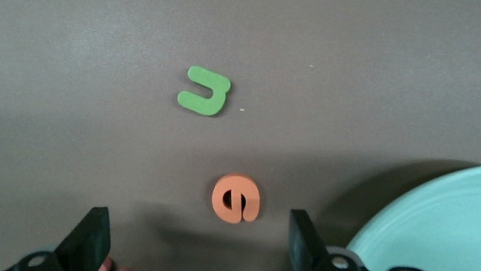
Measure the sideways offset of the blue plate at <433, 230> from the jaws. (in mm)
121 to the right
